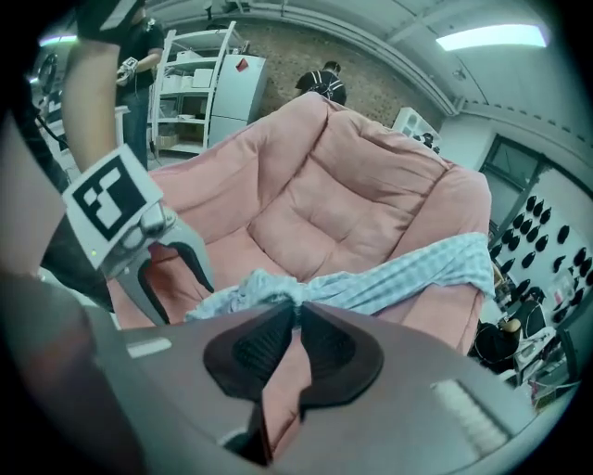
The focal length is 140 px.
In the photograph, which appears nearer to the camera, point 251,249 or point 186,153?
point 251,249

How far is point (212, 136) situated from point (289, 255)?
215.2cm

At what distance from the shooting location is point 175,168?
217 millimetres

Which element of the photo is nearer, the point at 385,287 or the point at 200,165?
the point at 385,287

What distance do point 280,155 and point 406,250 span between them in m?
0.40

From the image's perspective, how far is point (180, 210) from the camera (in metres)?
0.20

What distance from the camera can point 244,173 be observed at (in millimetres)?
300

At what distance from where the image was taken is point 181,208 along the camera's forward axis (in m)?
0.20

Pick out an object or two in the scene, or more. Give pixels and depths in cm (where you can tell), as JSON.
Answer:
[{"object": "cloth", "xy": [398, 279], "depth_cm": 18.2}, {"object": "standing person", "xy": [324, 79]}]

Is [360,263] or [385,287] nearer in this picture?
[385,287]

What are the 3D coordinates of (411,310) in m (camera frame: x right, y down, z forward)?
(0.162, 0.112, 0.154)

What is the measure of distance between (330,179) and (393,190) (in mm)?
176

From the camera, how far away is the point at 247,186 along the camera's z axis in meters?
0.31

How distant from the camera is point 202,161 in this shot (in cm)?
25.0

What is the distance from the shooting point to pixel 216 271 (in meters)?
0.28

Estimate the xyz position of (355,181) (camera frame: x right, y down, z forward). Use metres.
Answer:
(0.154, -0.143, 0.360)

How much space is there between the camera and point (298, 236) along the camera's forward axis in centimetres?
38.4

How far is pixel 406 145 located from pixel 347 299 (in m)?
0.42
